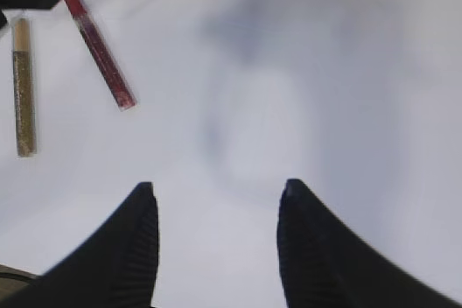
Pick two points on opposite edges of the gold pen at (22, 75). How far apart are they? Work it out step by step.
True size ~ 12.7 cm
Endpoints: (19, 20), (27, 156)
Apparent size = sqrt((27 - 19)**2 + (156 - 20)**2) = 136 px
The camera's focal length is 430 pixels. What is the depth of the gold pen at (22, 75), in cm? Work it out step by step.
Depth = focal length * true size / apparent size = 430 * 12.7 / 136 = 40.2 cm
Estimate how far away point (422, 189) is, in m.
0.358
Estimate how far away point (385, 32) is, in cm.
36.9
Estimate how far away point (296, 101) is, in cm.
37.5
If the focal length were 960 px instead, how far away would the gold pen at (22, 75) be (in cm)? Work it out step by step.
Depth = focal length * true size / apparent size = 960 * 12.7 / 136 = 89.6 cm
